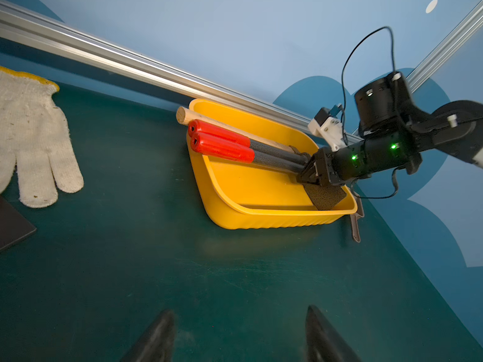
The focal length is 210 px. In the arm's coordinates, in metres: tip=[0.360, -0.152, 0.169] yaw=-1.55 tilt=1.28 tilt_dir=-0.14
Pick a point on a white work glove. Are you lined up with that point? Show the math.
White work glove: at (8, 136)
Going straight down, the gripper lands at: (161, 360)
Offset right in the image: about -0.222 m
Offset up in the image: about 0.181 m
Image right, in the arm's axes = (cos(yaw), sin(yaw)) = (cos(-1.55), sin(-1.55)) = (0.021, -1.000)
Image up, in the arm's axes = (-sin(yaw), cos(yaw)) = (1.000, 0.021)
Move = offset right * image right + offset up * image up = -0.222 * (0.021, -1.000) + 0.181 * (1.000, 0.021) = (0.176, 0.226) m
New position = tip + move = (0.360, -0.152) + (0.176, 0.226) = (0.536, 0.074) m
Length of the move = sqrt(0.176^2 + 0.226^2) = 0.286 m
Lined up (within 0.02 m)? 0.286 >= 0.02, so no
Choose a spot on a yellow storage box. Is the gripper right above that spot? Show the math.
Yellow storage box: at (268, 219)
Going straight down, the gripper lands at: (161, 360)
Offset right in the image: about 0.104 m
Offset up in the image: about 0.155 m
Image right, in the arm's axes = (cos(yaw), sin(yaw)) = (cos(-1.55), sin(-1.55)) = (0.021, -1.000)
Image up, in the arm's axes = (-sin(yaw), cos(yaw)) = (1.000, 0.021)
Move = offset right * image right + offset up * image up = 0.104 * (0.021, -1.000) + 0.155 * (1.000, 0.021) = (0.157, -0.101) m
New position = tip + move = (0.360, -0.152) + (0.157, -0.101) = (0.517, -0.253) m
Length of the move = sqrt(0.157^2 + (-0.101)^2) = 0.187 m
Lined up (within 0.02 m)? 0.187 >= 0.02, so no
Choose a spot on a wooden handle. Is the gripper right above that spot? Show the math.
Wooden handle: at (183, 115)
Going straight down, the gripper lands at: (161, 360)
Offset right in the image: about -0.052 m, after correcting for the viewing angle (in raw pixels, the point is right of the landing spot)
Offset up in the image: about 0.234 m
Image right, in the arm's axes = (cos(yaw), sin(yaw)) = (cos(-1.55), sin(-1.55)) = (0.021, -1.000)
Image up, in the arm's axes = (-sin(yaw), cos(yaw)) = (1.000, 0.021)
Move = offset right * image right + offset up * image up = -0.052 * (0.021, -1.000) + 0.234 * (1.000, 0.021) = (0.233, 0.057) m
New position = tip + move = (0.360, -0.152) + (0.233, 0.057) = (0.593, -0.095) m
Length of the move = sqrt(0.233^2 + 0.057^2) = 0.240 m
Lined up (within 0.02 m)? 0.240 >= 0.02, so no
